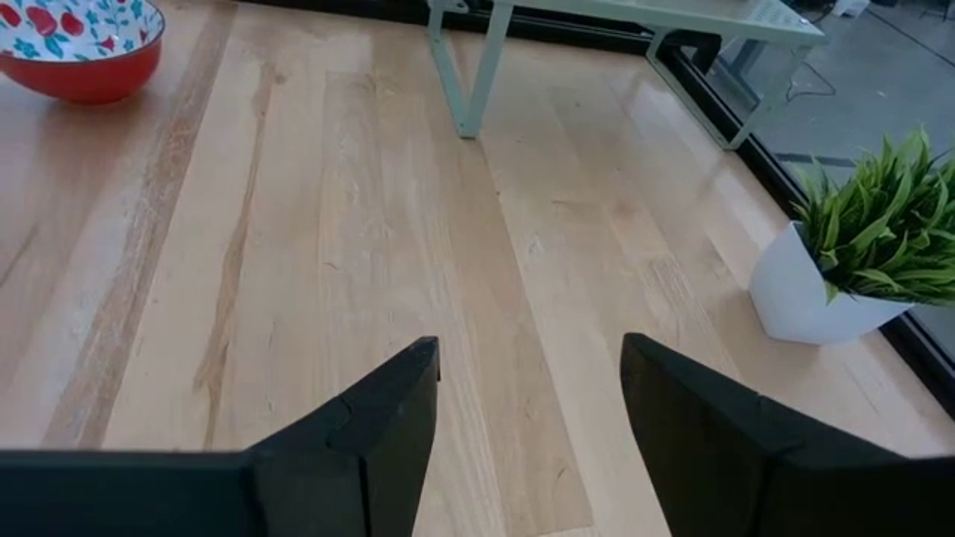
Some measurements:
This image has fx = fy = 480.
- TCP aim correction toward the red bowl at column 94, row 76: Left by 28.0 centimeters, up by 6.6 centimeters.
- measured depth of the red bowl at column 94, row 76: 33.3 centimeters.
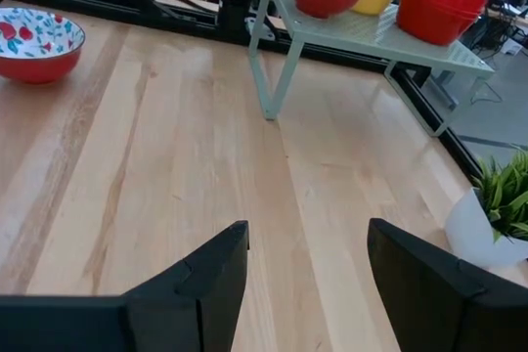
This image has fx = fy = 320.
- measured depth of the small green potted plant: 29.3 centimeters.
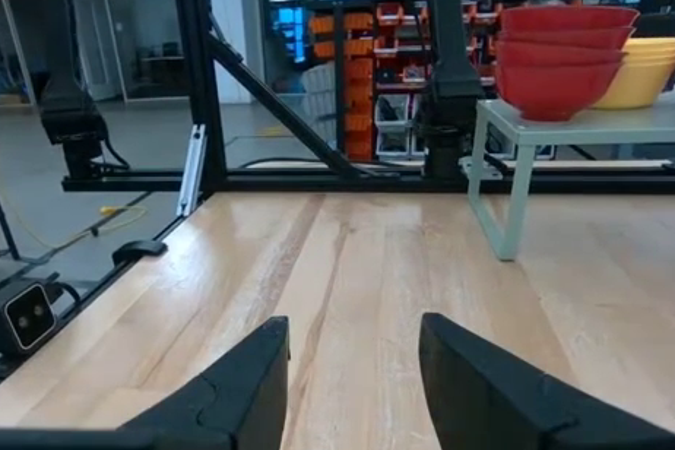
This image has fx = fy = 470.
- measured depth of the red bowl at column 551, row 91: 44.6 centimeters.
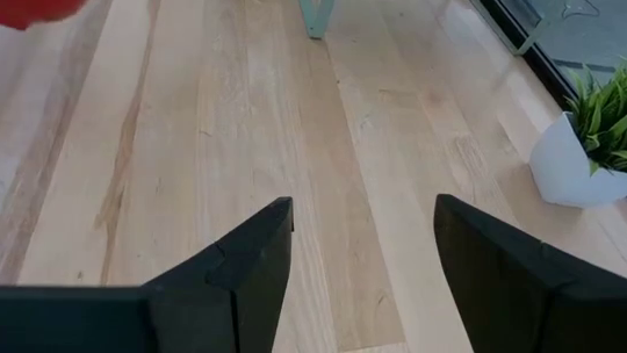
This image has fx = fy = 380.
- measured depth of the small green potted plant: 28.8 centimeters.
